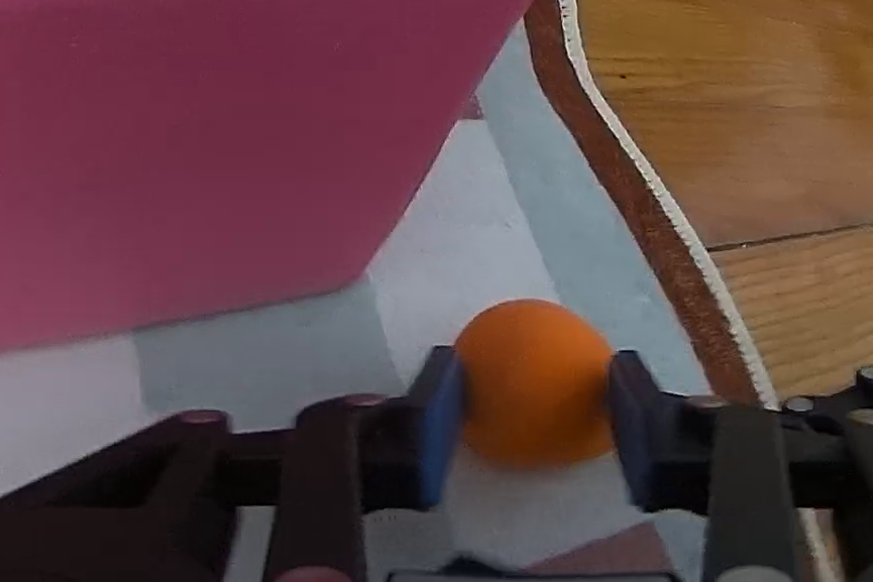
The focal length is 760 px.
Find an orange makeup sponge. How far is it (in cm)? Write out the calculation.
Pixel: (535, 364)
Edges: (532, 299), (534, 466)
Apparent span = √((534 - 532)² + (466 - 299)²) = 167 px
Physical span ≈ 3.6 cm
Distance from the camera = focal length · physical span / apparent span = 760 · 3.6 / 167 = 16.4 cm
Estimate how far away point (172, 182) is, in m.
0.114
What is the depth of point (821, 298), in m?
0.279
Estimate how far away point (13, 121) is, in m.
0.084
